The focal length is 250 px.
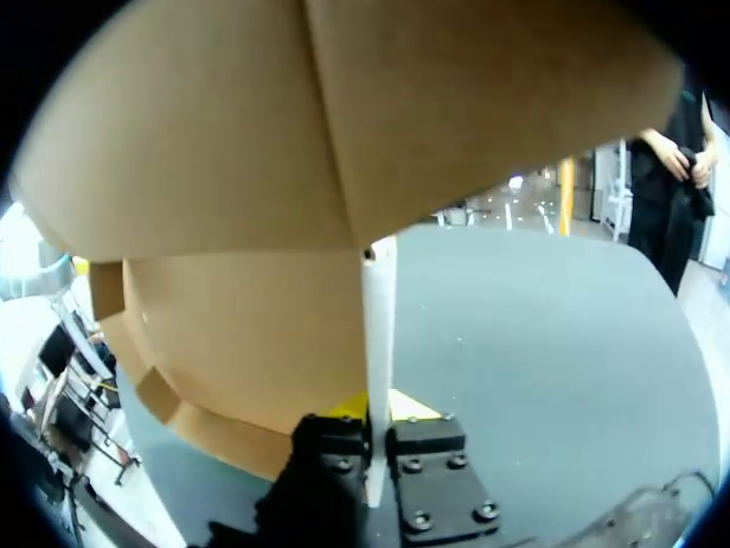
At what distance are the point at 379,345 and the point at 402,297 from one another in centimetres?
28.7

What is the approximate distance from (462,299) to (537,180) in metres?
4.97

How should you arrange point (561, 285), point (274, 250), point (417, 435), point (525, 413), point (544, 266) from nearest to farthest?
point (417, 435) → point (274, 250) → point (525, 413) → point (561, 285) → point (544, 266)

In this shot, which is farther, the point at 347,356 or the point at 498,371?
the point at 498,371

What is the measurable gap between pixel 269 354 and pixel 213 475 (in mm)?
198

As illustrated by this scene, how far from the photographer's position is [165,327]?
5.13 inches

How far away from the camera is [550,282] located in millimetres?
287

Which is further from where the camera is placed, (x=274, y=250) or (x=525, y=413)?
(x=525, y=413)

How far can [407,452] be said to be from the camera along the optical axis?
0.203ft

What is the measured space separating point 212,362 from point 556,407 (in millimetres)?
272

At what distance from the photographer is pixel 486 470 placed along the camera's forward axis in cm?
12.5

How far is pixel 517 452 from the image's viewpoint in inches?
5.01

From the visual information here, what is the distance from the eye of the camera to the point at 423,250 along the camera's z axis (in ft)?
1.52

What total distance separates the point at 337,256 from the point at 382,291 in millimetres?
36

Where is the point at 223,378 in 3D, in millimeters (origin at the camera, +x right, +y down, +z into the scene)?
(-94, 66, 133)

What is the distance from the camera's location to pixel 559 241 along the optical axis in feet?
1.24

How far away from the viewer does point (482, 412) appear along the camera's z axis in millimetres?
171

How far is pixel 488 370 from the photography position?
0.21 meters

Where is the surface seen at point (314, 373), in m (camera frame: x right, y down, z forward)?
(-0.026, 0.049, 0.115)

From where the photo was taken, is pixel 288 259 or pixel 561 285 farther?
pixel 561 285

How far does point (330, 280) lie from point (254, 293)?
3.9 centimetres

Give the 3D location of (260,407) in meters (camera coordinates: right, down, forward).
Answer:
(-0.070, 0.085, 0.135)

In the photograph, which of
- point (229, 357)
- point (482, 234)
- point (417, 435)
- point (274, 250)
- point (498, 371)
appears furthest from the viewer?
point (482, 234)
